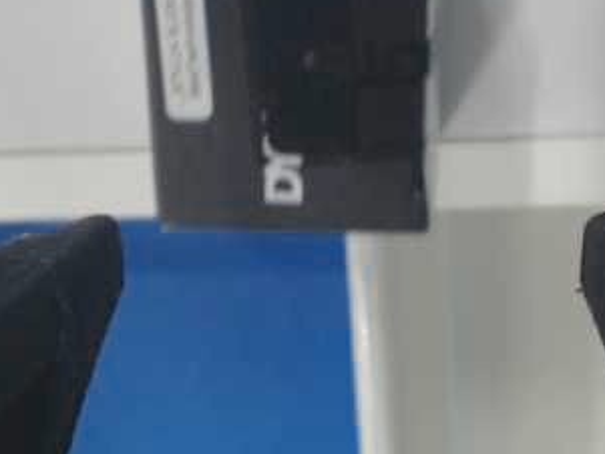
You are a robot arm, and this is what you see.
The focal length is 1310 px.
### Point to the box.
(284, 71)

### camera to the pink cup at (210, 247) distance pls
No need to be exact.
Not in frame.

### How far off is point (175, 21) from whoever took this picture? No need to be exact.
Approximately 215mm.

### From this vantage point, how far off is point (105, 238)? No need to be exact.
Approximately 148mm.

